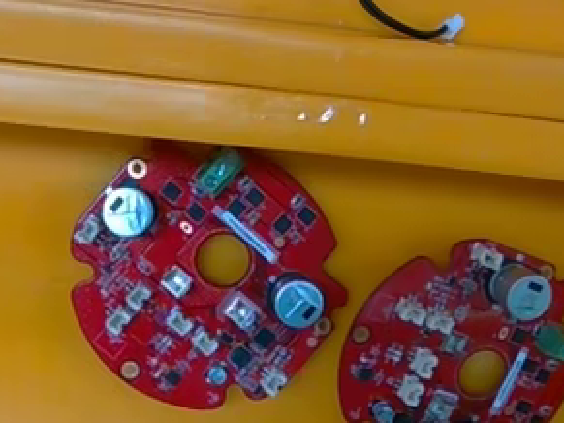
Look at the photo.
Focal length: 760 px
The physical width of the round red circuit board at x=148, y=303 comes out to 4in.
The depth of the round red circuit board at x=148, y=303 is 10in.
